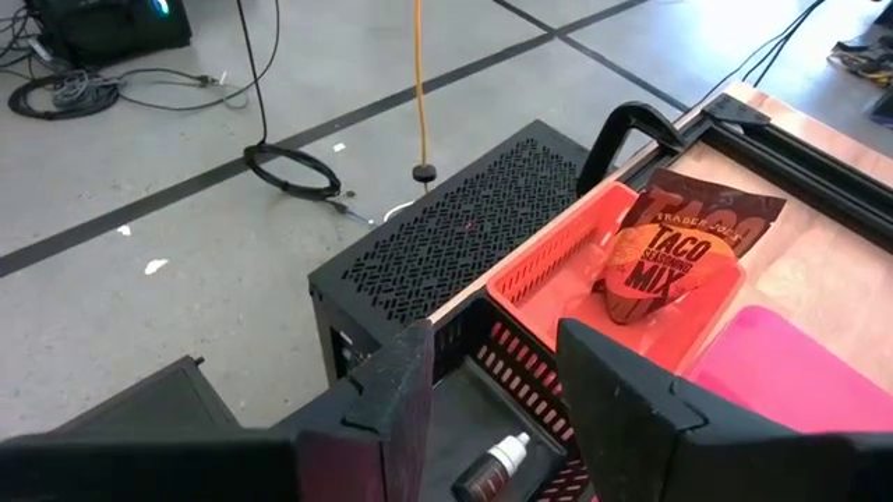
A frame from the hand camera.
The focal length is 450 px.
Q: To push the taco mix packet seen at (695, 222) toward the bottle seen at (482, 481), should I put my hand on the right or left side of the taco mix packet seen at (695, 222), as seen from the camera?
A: right
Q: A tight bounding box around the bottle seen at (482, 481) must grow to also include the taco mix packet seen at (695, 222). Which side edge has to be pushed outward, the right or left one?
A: right
